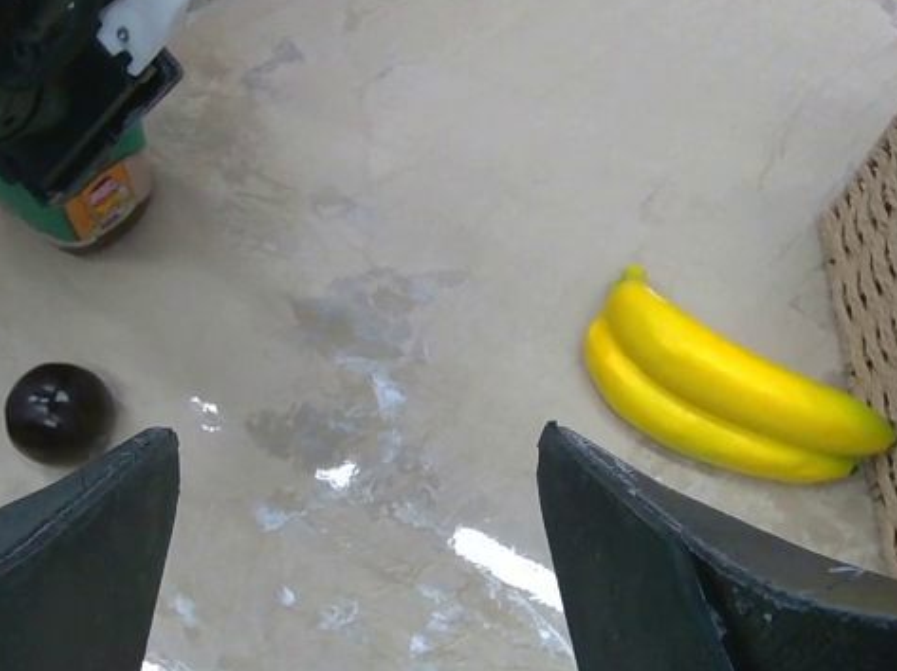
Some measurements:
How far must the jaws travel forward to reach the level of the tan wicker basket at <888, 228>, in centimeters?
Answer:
21.9 centimeters
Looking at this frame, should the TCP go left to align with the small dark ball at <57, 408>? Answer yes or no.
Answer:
Yes
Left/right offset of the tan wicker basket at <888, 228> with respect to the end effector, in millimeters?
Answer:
Right: 280 millimeters
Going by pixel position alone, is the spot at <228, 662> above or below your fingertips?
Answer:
Below
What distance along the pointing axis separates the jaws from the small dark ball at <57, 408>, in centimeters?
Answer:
16.7 centimeters
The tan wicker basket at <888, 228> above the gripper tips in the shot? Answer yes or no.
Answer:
Yes
